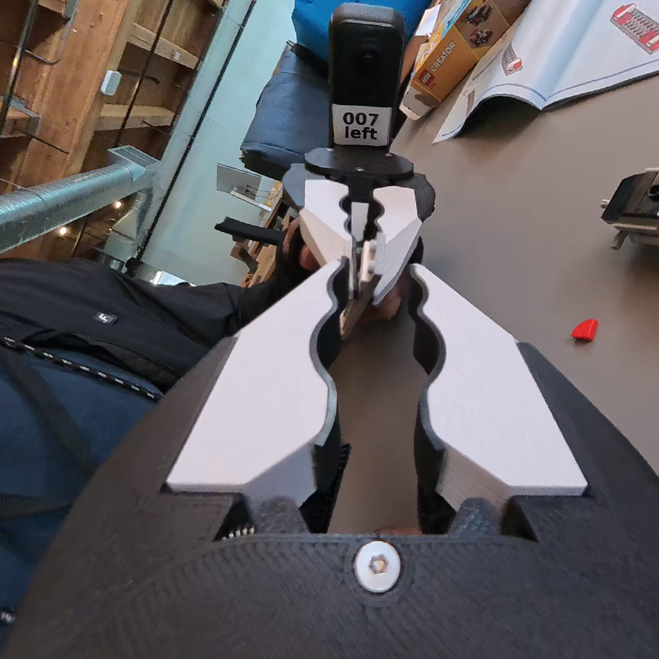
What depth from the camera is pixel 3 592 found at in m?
0.224

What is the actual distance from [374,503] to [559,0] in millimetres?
338

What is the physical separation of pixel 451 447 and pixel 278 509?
31mm

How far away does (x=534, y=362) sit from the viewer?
3.33 inches

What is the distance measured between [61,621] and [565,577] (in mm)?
63

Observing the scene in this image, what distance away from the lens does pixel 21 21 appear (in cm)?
358.9

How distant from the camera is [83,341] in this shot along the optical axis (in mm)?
359

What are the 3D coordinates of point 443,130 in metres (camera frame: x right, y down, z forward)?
(0.124, -0.213, 0.385)

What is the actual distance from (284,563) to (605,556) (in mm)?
45

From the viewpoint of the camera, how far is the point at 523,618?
0.152 ft

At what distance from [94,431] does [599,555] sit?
1.056 feet

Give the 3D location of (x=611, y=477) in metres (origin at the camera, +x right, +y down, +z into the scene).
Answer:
(0.049, 0.025, 0.062)

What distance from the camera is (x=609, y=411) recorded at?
0.123 m

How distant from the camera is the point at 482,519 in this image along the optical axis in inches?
2.32

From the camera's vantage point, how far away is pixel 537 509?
6.0 centimetres

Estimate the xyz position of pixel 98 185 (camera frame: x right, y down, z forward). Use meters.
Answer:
(-2.485, -1.627, 4.606)

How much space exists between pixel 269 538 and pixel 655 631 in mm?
49

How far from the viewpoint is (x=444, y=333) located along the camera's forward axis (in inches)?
3.73
